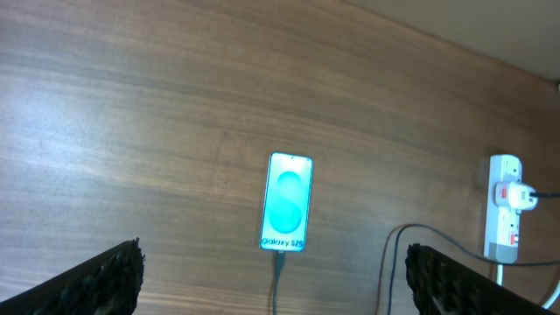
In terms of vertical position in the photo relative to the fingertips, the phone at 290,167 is further up.
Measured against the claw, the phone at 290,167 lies right.
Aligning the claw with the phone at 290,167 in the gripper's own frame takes 2 cm to the right and 14 cm down.
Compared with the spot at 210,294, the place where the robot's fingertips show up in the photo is higher.
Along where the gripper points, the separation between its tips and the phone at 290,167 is 32 cm.
